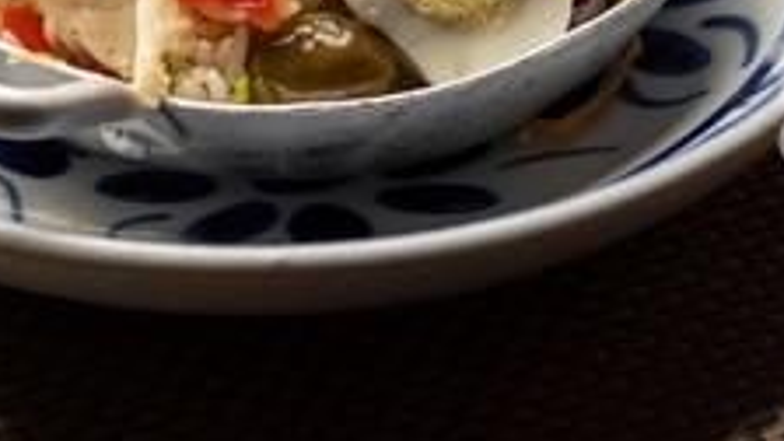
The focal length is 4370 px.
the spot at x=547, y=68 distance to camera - 754 millimetres
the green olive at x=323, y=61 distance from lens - 751 millimetres
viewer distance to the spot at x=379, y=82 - 754 millimetres
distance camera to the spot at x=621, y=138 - 774 millimetres
